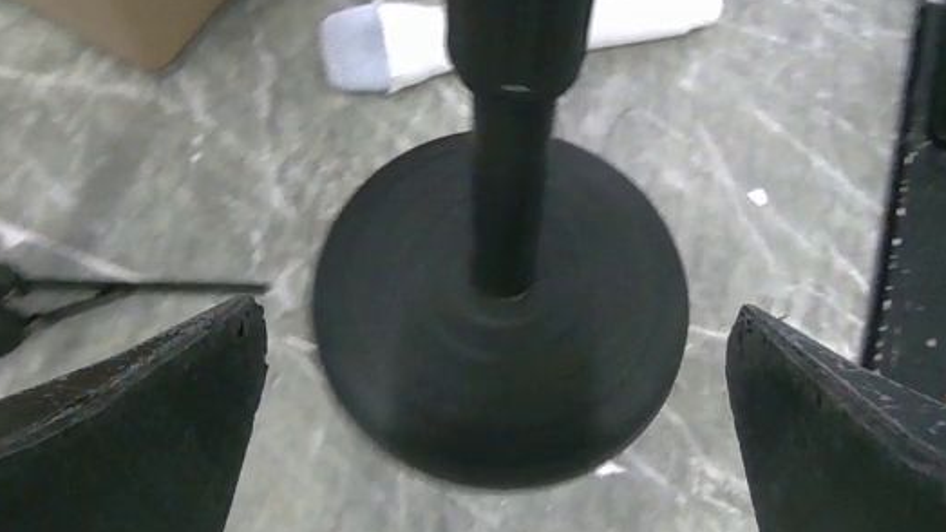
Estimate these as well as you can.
Prompt: Considering only the white microphone and the round black disc, is the round black disc in the foreground or the background?
Response: the foreground

Prompt: Relative to the gripper in the camera image, which side does the white microphone leave unoccupied, left or right?
Response: right

Prompt: From the camera's view, which way, left or right, would the gripper need to slide to meet the white microphone?
Response: left

